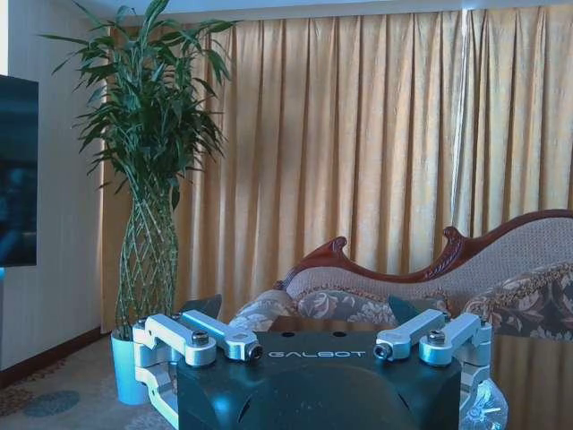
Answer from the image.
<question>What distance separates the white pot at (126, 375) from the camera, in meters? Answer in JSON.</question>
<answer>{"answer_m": 1.795}</answer>
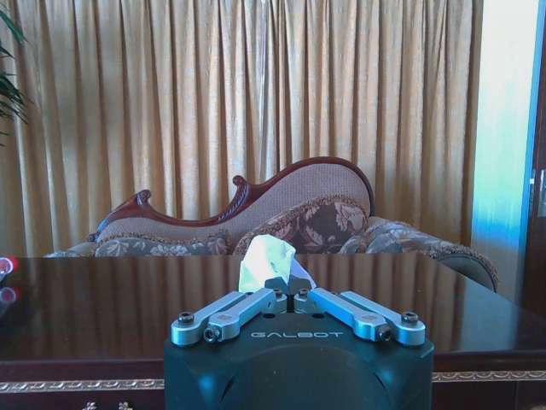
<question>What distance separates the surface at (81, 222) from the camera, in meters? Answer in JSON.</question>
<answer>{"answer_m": 2.518}</answer>
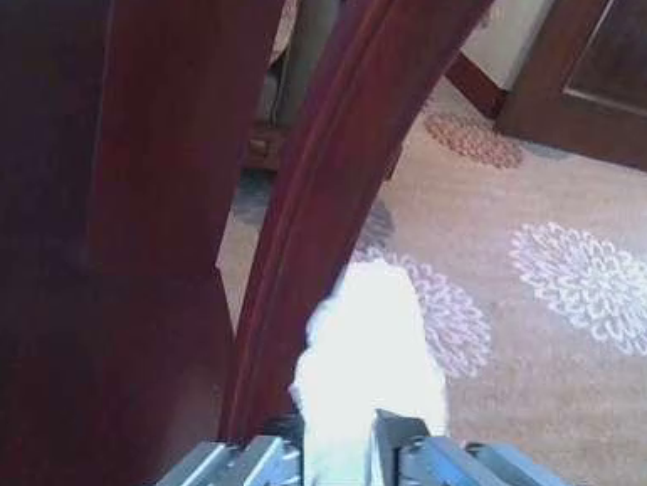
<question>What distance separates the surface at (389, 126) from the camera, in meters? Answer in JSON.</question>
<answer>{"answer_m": 0.435}</answer>
